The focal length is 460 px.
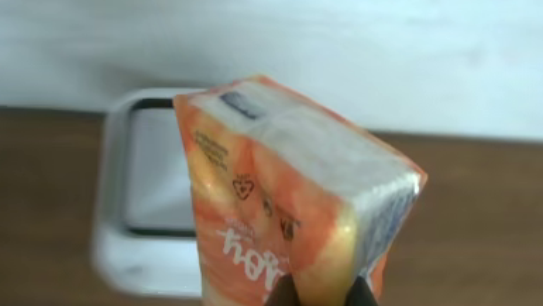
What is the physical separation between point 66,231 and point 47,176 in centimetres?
5.4

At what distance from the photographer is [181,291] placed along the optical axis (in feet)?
1.040

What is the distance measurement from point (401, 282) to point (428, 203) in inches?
2.45

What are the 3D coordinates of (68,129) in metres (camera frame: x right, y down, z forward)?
(-0.171, -0.021, 0.408)

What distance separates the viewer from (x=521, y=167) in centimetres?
33.6

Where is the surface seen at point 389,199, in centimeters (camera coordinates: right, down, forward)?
(2.3, 0.9, 8.7)

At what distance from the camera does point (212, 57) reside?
0.318 metres

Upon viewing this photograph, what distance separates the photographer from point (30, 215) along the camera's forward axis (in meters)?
0.377

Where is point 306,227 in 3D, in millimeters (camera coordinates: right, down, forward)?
(7, 14, 85)

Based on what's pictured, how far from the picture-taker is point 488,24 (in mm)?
246

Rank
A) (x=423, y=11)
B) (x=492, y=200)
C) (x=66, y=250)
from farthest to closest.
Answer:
(x=66, y=250) → (x=492, y=200) → (x=423, y=11)

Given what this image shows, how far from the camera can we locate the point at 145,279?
0.304 meters

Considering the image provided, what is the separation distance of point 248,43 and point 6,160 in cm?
24.2

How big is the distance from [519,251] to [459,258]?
43 millimetres

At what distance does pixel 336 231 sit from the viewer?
8.1 cm

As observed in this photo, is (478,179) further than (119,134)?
Yes

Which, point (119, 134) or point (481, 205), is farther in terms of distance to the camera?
point (481, 205)

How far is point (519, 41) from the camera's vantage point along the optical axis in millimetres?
252

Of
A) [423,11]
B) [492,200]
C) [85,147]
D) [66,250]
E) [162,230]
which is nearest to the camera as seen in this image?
[423,11]

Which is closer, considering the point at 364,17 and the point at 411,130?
the point at 364,17

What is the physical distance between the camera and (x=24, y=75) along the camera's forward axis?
0.382 metres

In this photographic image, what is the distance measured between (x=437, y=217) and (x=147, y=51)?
0.239 m

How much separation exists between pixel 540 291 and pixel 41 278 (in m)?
0.351
